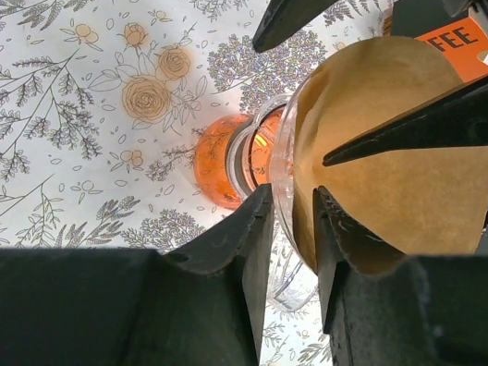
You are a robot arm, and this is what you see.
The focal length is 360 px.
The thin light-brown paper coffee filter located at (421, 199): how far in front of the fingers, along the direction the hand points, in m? Estimated 0.010 m.
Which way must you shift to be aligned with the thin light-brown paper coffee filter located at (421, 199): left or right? right
